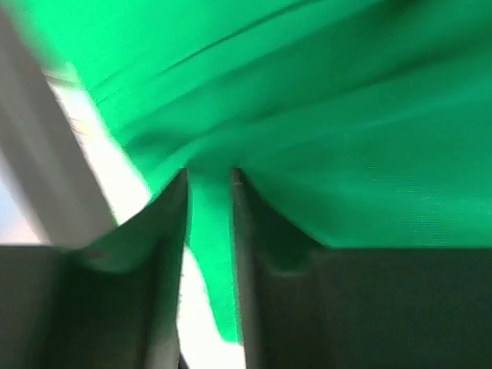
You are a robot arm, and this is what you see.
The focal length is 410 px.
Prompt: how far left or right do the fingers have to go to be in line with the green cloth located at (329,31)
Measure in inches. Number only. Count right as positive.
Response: 1.4

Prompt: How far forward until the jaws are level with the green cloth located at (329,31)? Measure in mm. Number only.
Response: 13

